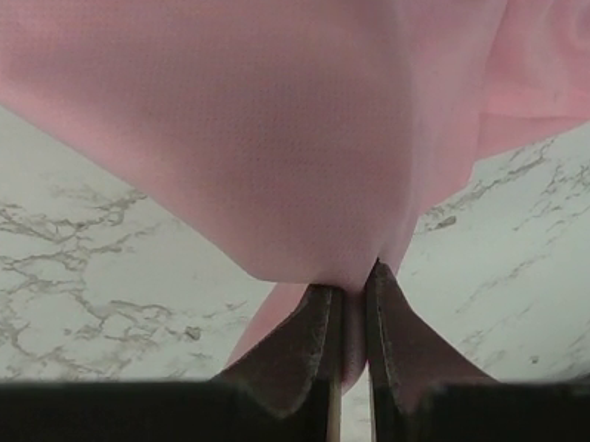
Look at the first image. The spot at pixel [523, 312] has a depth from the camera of 449mm.
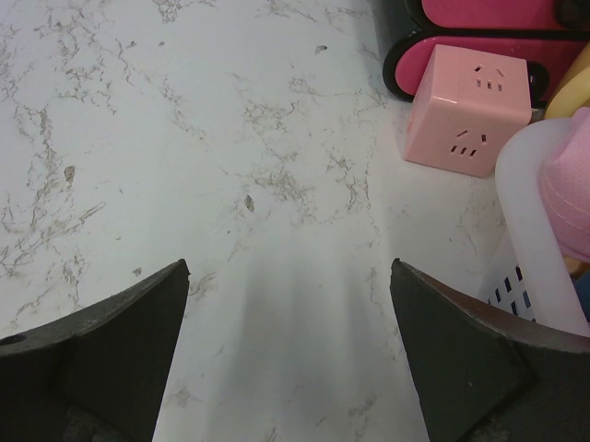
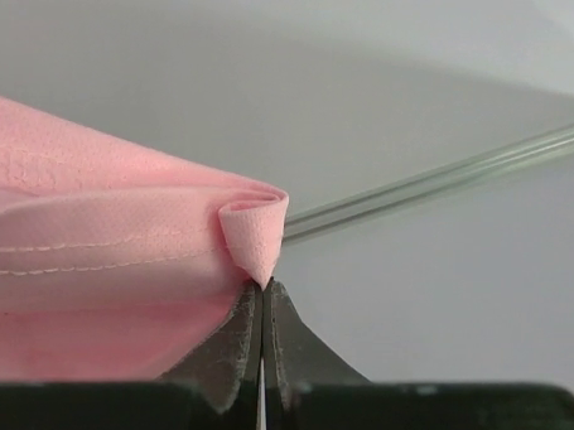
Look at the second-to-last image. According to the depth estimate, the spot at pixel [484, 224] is 237mm from the camera.
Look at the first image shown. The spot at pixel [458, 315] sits 419mm from the camera.
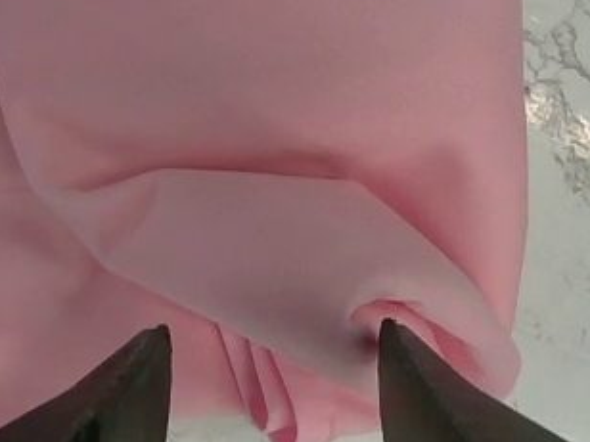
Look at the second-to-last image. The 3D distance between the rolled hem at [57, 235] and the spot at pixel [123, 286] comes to 29mm.
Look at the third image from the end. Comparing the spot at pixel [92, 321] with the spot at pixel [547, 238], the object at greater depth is the spot at pixel [547, 238].
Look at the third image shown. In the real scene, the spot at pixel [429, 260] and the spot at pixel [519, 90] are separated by 247mm, point to point.
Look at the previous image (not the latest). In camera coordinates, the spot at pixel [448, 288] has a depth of 624mm.
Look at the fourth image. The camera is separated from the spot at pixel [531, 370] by 276mm.
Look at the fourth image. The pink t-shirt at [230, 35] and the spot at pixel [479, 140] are 70mm apart.
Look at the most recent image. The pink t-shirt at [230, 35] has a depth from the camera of 191mm.
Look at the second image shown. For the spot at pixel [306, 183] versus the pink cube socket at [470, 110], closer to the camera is the pink cube socket at [470, 110].
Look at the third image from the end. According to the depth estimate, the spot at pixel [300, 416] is 177mm from the camera.
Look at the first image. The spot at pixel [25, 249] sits 267mm from the camera.
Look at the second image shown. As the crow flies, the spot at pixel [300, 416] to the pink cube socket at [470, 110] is 194mm.
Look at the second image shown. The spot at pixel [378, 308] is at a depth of 207mm.
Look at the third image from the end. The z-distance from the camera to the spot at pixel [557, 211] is 121mm.
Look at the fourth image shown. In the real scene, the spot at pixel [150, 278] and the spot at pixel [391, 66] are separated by 81mm, point to point.
